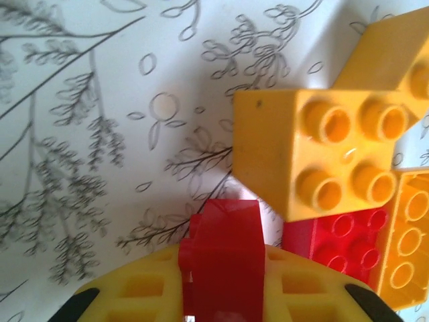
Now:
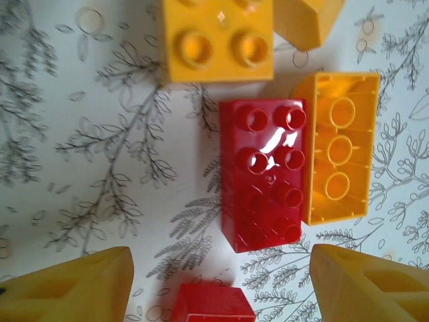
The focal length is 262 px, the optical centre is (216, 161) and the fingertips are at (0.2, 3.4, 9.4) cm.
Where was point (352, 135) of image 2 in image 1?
[423, 226]
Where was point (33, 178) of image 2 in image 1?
[89, 275]
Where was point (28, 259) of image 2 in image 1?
out of view
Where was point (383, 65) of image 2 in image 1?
out of view
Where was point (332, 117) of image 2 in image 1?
[408, 211]
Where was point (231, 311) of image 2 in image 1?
out of view
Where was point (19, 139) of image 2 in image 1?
[78, 235]
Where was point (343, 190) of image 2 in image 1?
[406, 278]
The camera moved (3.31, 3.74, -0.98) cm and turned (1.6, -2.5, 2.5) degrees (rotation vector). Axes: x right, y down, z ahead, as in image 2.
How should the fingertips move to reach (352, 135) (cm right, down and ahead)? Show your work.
Same point in image 1: (423, 226)
Lens distortion: small
With the camera's turn undone = (423, 226) rotated by (-1.6, 2.5, -2.5) degrees = (447, 227)
Shift in x = 447 - 352 = 95 px
Pixels from centre = 447 - 216 = 231 px
Depth = (focal length · move right - pixels from centre · move ahead) / shift = (262 · 3.31 - 231 · (-0.98)) / 95 = (867.22 - (-226.38)) / 95 = 1093.6 / 95 = 11.5 cm
Right of the camera = (x - centre x) · depth / focal length = (352 - 216) · 11.5 / 262 = 6.0 cm
Down from the camera = (y - centre y) · depth / focal length = (135 - 161) · 11.5 / 262 = -1.1 cm
From the fingertips = (right, down, depth) - fingertips = (6.0, -1.1, 11.5) - (0.2, 3.4, 9.4) = (5.8, -4.5, 2.1) cm
Would the fingertips close on that exact spot? no
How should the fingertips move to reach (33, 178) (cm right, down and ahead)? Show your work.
Same point in image 1: (89, 275)
Lens distortion: small
With the camera's turn undone = (89, 275) rotated by (-1.6, 2.5, -2.5) degrees = (106, 287)
Shift in y = 287 - 178 = 109 px
Pixels from centre = 287 - 161 = 126 px
Depth = (focal length · move down - pixels from centre · move ahead) / shift = (262 · 3.74 - 126 · (-0.98)) / 109 = (979.88 - (-123.48)) / 109 = 1103.36 / 109 = 10.1 cm
Right of the camera ≈ -7.2 cm
Down from the camera ≈ 0.7 cm
From the fingertips = (right, down, depth) - fingertips = (-7.2, 0.7, 10.1) - (0.2, 3.4, 9.4) = (-7.4, -2.7, 0.7) cm
Would the fingertips close on that exact spot? no
